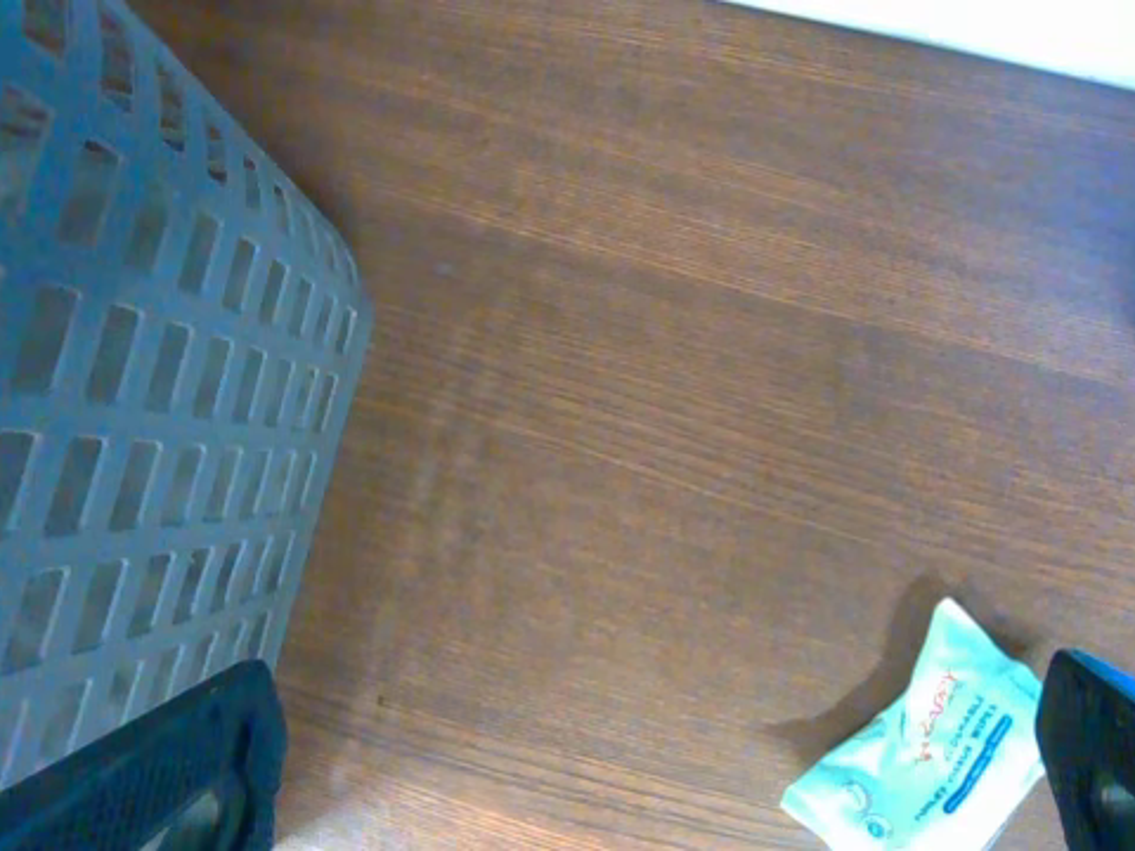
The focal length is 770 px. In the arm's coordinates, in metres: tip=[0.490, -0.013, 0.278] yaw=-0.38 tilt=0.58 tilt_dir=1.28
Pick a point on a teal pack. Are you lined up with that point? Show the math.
Teal pack: at (925, 781)
Where the gripper would land: (696, 566)
Gap right in the image ≈ 0.102 m
Gap up in the image ≈ -0.092 m
Image right, in the arm's axes = (cos(yaw), sin(yaw)) = (cos(-0.38), sin(-0.38)) = (0.929, -0.371)
Image up, in the arm's axes = (-sin(yaw), cos(yaw)) = (0.371, 0.929)
Move = gap right × image right + gap up × image up = 0.102 × (0.929, -0.371) + (-0.092) × (0.371, 0.929) = (0.061, -0.123) m
New position = tip + move = (0.490, -0.013) + (0.061, -0.123) = (0.551, -0.136) m
Length of the move = √(0.061² + (-0.123)²) = 0.137 m
Lined up (within 0.02 m)? 0.137 ≥ 0.02, so no
